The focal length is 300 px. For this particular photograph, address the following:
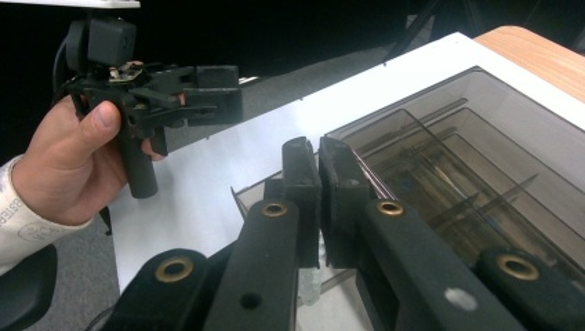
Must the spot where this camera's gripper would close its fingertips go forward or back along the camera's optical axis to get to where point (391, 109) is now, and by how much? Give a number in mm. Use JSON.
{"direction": "forward", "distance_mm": 96}

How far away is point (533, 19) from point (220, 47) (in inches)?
47.40

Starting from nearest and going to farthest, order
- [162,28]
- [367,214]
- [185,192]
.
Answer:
[367,214]
[185,192]
[162,28]

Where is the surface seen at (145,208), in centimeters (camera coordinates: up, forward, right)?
(-4.6, 31.3, -15.3)

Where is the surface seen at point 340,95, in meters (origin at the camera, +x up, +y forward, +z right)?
(0.087, 0.375, 0.060)

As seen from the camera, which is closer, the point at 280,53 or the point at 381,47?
the point at 280,53

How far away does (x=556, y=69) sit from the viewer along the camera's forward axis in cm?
37.9

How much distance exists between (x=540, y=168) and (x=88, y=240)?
1328mm

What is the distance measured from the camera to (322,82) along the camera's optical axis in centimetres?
144.5

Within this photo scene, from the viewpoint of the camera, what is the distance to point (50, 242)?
248 millimetres

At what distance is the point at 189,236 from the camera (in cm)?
28.6

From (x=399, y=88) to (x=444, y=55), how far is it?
0.090 meters

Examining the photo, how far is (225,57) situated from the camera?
1.282 m

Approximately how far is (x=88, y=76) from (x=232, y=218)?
16.6 centimetres

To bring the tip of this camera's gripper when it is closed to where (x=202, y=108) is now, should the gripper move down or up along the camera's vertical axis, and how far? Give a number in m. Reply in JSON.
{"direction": "up", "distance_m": 0.046}

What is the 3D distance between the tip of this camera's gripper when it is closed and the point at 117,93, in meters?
0.166

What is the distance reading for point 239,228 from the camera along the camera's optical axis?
28.5 centimetres

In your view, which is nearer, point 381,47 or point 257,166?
point 257,166

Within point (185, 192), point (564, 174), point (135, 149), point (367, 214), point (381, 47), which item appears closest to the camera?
point (367, 214)

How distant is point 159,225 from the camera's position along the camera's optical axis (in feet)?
0.981

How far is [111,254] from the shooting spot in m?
1.070

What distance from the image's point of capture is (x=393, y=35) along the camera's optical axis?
1496mm

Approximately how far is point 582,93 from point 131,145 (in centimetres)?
49.3

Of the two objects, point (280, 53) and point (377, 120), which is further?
point (280, 53)

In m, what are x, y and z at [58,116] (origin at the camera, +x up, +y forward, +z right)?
(0.036, 0.222, -0.174)

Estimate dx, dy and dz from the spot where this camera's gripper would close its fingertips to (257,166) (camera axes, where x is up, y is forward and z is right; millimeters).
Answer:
(5, 213, -46)

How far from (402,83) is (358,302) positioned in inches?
10.52
